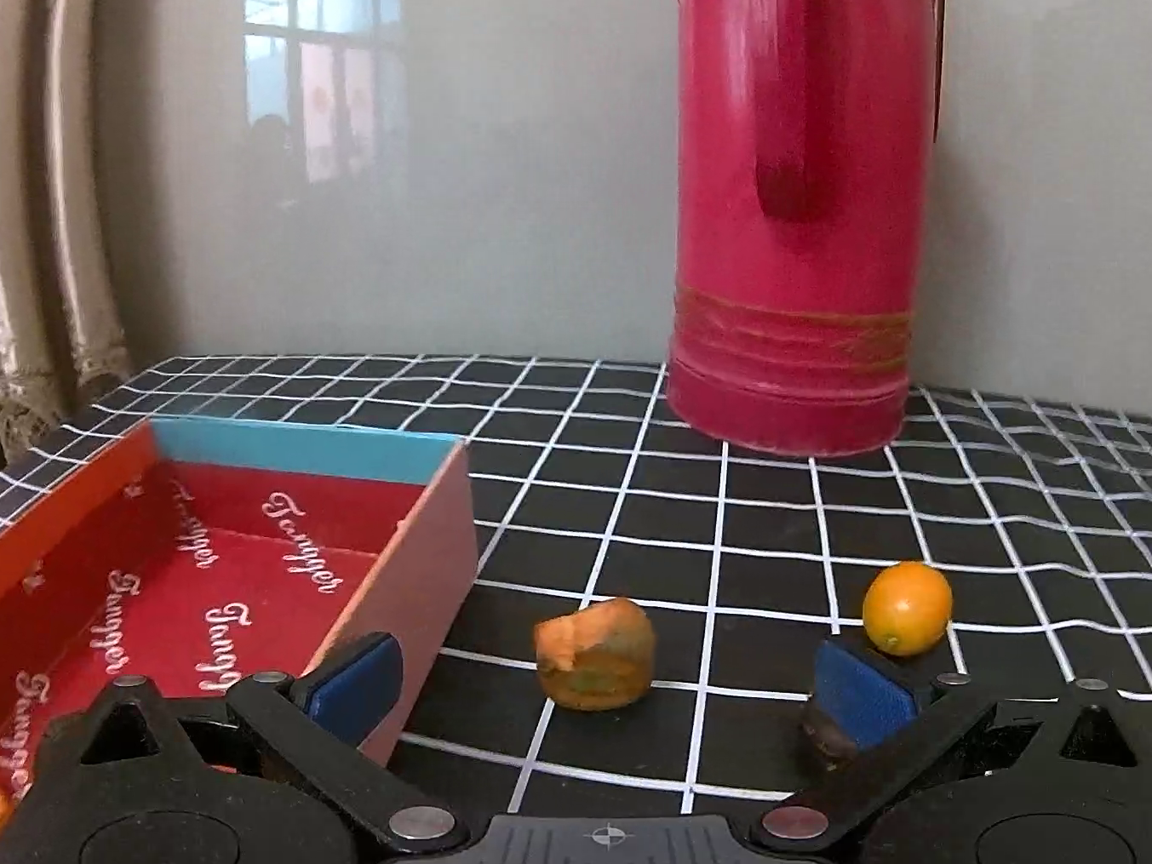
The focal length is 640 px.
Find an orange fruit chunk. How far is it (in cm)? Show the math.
Pixel: (594, 653)
Edges: (539, 679), (656, 640)
Size in pixels = √((656 − 539)² + (679 − 640)²) = 123 px
Actual size ≈ 3.5 cm
Depth = focal length × actual size / size in pixels = 640 × 3.5 / 123 = 18.2 cm
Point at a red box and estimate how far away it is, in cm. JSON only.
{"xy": [432, 561], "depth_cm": 19.4}
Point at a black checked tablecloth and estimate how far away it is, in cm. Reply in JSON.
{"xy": [1035, 508], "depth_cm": 27.5}
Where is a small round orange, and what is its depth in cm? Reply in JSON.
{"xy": [904, 609], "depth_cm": 18.8}
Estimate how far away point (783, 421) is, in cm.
31.9
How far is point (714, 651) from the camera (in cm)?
20.8
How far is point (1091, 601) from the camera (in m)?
0.213
